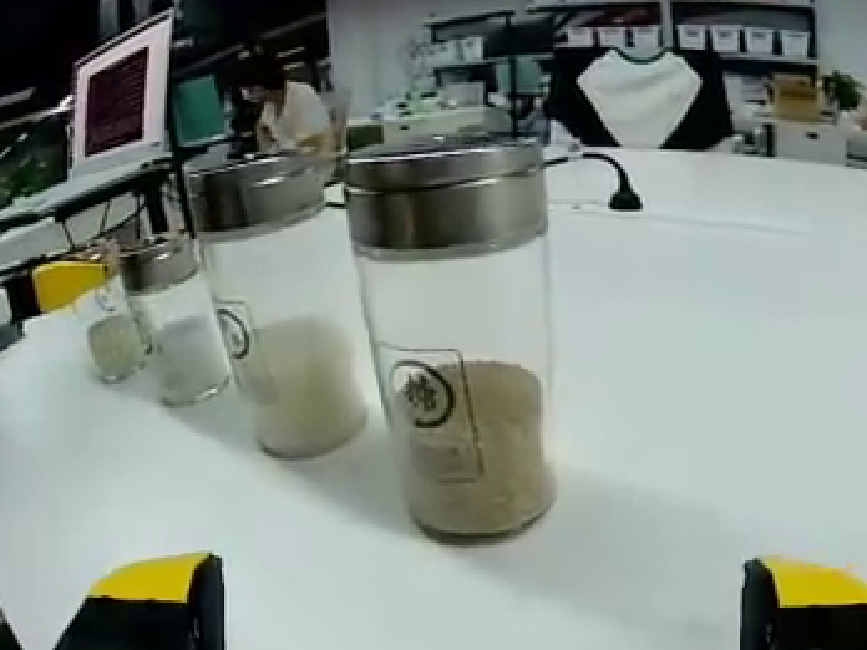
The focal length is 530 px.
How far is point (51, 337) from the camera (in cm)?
37.1
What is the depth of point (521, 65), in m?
3.728
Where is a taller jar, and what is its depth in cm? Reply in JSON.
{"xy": [447, 215], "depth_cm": 11.7}
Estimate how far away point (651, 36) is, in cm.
423.4
